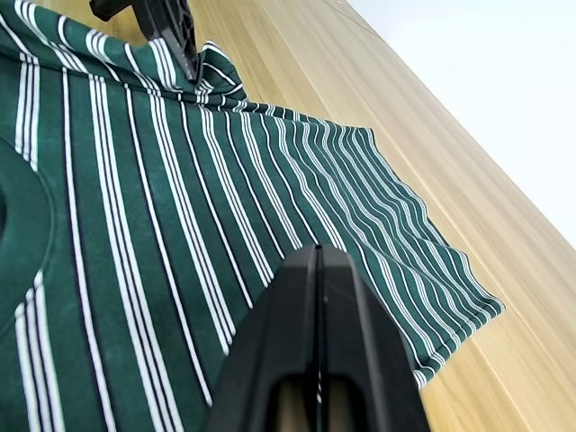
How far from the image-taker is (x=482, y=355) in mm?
257

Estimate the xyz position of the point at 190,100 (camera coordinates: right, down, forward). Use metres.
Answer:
(-0.091, -0.114, 0.240)

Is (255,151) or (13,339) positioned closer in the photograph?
(13,339)

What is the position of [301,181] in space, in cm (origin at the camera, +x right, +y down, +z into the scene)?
(0.7, -4.8, 26.7)

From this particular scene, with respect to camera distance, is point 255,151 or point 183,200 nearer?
point 183,200

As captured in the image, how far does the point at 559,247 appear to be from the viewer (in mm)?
594

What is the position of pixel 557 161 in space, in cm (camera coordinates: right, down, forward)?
(56.7, -15.0, 58.2)

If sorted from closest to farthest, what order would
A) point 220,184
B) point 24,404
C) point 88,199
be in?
point 24,404
point 88,199
point 220,184

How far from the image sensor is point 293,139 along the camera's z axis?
0.30m

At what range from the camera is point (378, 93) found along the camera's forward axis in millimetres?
585

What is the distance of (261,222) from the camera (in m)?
0.21

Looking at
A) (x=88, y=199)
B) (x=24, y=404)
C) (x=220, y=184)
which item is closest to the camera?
(x=24, y=404)

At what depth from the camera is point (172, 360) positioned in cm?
13.2

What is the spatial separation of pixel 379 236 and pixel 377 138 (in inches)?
8.54

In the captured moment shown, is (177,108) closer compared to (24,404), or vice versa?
(24,404)

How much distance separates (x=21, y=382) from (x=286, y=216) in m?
0.17

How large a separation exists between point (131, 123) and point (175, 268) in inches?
4.62

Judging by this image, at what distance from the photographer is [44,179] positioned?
14.8 centimetres

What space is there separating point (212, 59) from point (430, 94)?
0.69 m

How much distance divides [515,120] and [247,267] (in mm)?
758

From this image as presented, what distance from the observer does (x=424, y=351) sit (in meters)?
0.22

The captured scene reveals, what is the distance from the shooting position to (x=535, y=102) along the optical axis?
1.961 ft

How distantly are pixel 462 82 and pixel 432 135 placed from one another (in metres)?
0.22
